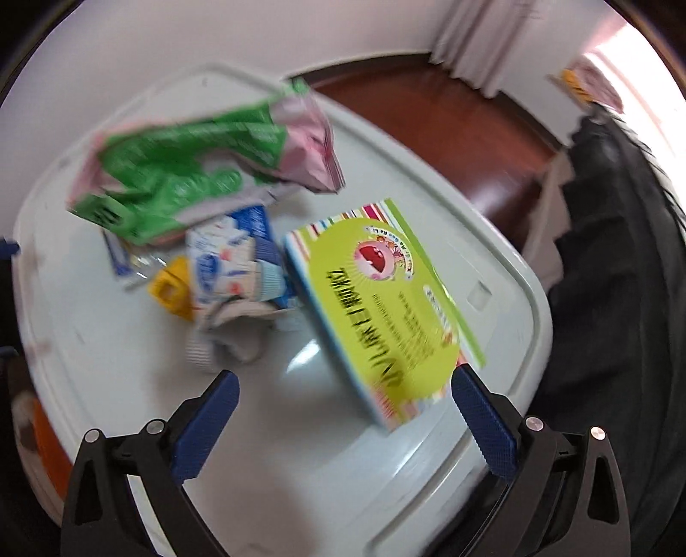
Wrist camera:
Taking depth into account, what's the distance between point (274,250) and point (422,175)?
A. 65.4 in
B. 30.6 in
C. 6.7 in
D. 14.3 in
C. 6.7 in
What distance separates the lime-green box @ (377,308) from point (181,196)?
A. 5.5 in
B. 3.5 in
A. 5.5 in
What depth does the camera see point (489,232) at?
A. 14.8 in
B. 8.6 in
B. 8.6 in
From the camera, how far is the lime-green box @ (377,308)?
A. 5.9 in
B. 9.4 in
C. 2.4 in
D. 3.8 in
A. 5.9 in
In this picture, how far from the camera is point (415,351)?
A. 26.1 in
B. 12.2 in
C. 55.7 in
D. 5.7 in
D. 5.7 in
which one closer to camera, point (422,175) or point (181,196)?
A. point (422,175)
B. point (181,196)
B. point (181,196)
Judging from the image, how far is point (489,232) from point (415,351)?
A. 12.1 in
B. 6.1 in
B. 6.1 in
